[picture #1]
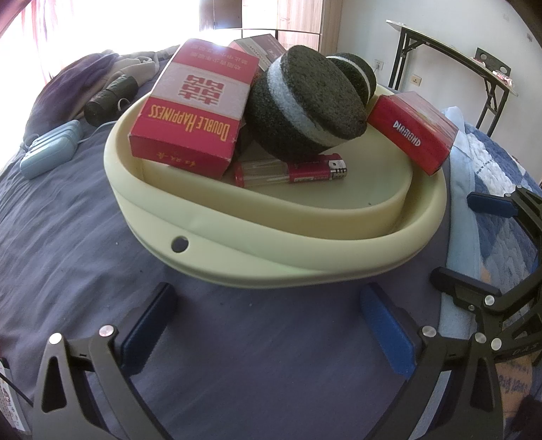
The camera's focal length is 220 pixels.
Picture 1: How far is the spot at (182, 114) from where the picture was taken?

~8.9cm

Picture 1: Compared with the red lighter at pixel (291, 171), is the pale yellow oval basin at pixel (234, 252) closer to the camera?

yes

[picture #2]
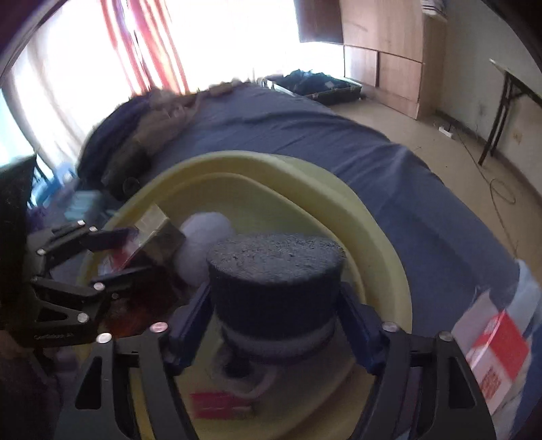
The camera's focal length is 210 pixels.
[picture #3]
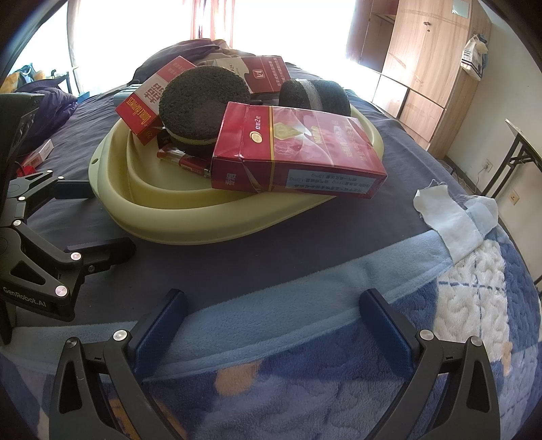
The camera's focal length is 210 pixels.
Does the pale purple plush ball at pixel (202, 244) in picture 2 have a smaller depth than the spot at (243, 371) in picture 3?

no

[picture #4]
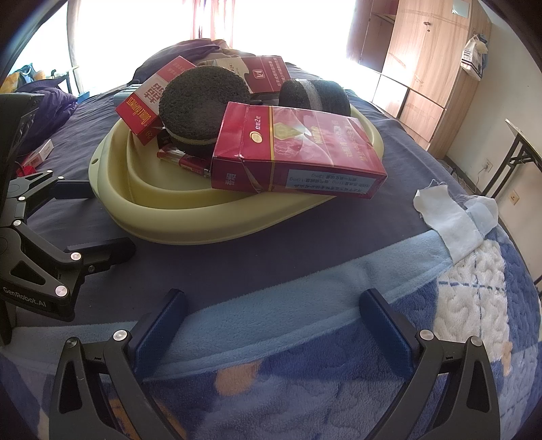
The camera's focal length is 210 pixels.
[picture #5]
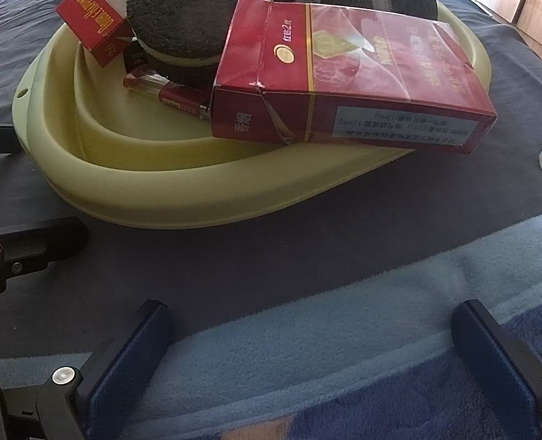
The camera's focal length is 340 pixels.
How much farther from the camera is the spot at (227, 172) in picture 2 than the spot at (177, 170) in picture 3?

3.6cm

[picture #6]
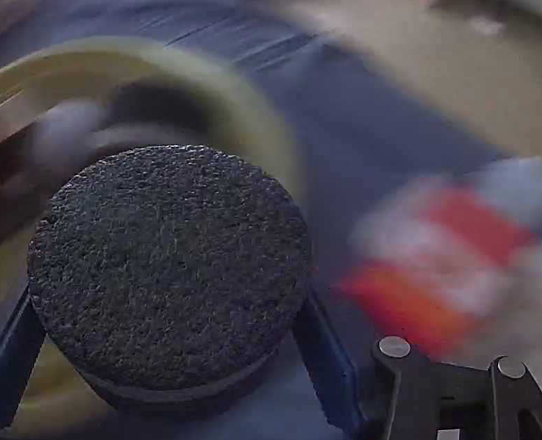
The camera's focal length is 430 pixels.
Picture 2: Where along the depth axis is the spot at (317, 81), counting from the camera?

~122.9cm

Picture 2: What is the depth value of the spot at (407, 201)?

~19.2cm

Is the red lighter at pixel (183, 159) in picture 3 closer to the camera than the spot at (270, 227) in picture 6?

no

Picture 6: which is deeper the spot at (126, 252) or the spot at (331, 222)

the spot at (331, 222)

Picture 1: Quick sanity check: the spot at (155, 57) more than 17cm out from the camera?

yes

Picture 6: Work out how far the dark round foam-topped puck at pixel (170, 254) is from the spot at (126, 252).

~1.0cm

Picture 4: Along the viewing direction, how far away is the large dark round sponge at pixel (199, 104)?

~11.7cm

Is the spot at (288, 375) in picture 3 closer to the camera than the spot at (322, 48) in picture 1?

yes

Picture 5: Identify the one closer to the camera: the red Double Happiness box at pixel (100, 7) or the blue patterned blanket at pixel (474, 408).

the blue patterned blanket

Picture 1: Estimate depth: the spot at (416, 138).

~9.8cm

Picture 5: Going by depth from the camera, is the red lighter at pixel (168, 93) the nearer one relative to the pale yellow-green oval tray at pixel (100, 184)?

no

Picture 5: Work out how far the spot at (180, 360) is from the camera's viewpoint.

~10.2cm

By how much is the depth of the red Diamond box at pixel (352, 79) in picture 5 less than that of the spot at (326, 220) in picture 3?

4.8cm

